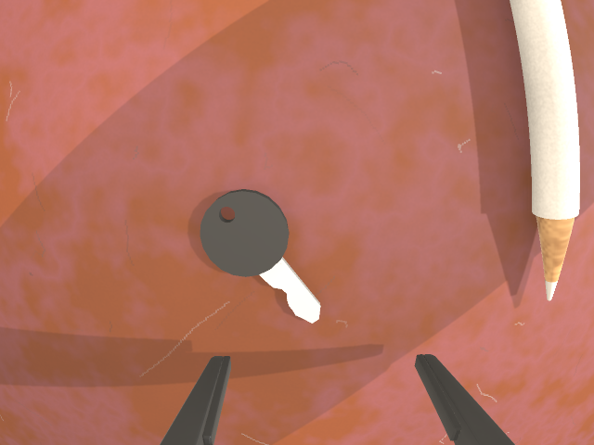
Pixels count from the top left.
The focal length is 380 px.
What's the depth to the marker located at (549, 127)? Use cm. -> Close to 7.5 centimetres.
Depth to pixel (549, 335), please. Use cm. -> 10.5 centimetres.
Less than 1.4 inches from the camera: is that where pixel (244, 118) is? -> No
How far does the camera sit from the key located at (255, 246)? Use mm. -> Maybe 92 millimetres.
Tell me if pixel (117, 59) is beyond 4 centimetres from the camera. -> Yes
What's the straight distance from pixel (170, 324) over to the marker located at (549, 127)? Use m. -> It's about 0.114 metres.
